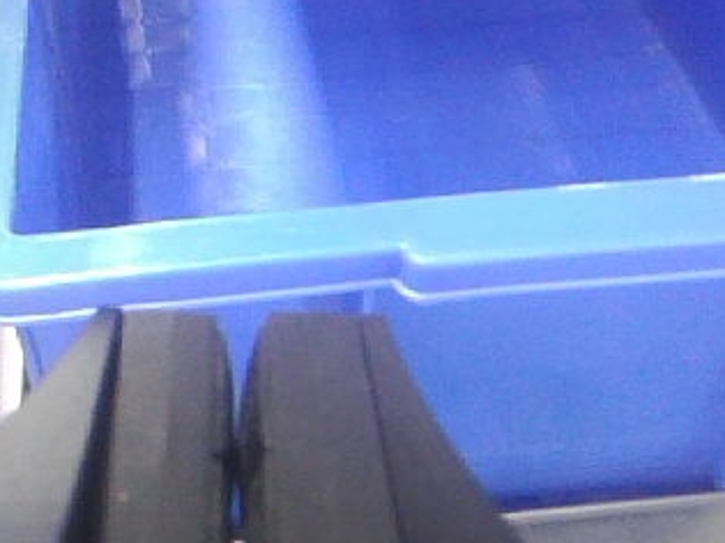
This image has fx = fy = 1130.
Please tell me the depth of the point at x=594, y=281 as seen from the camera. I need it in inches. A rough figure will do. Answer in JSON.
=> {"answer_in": 12}
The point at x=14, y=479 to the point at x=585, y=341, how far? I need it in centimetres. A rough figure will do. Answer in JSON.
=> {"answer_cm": 28}
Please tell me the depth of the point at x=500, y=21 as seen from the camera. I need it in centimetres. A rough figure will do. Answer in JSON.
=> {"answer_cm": 64}
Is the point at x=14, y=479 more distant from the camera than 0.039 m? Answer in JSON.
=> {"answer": true}
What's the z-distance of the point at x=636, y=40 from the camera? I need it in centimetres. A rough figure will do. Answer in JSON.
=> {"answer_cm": 63}
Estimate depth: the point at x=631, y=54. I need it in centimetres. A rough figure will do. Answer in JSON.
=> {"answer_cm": 62}
